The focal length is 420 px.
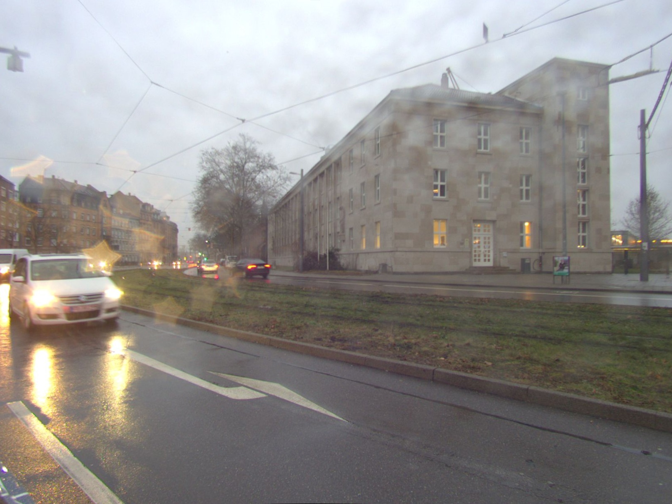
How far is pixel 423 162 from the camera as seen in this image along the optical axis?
30.0 metres

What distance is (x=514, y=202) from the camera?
105 feet

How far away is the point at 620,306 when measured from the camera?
38.2ft

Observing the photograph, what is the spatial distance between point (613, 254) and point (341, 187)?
22.9 m

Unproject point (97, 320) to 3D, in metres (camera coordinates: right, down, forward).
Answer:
(-5.33, 1.48, 9.14)

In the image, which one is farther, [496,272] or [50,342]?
[496,272]

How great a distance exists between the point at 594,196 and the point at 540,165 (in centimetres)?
443

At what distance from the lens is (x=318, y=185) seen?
5061 cm

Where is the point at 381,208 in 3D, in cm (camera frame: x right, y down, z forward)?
(337, -311, 3136)

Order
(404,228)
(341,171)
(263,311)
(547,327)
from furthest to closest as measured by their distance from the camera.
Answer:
(341,171)
(404,228)
(263,311)
(547,327)

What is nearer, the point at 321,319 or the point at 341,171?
the point at 321,319

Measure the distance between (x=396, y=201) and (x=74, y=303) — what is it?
23158mm

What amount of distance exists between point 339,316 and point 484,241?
24417 mm

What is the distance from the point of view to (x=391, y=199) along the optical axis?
1167 inches

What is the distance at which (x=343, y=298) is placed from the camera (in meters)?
15.0

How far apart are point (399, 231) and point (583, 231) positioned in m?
14.3

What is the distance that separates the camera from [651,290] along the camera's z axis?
16062mm

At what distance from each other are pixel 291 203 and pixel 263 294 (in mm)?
54088

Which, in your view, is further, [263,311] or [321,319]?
[263,311]

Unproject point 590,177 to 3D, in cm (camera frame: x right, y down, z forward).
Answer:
(1898, -539, 3211)

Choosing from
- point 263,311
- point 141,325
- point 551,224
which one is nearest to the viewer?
point 141,325

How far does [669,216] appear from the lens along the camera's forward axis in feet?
225

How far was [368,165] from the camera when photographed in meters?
34.0
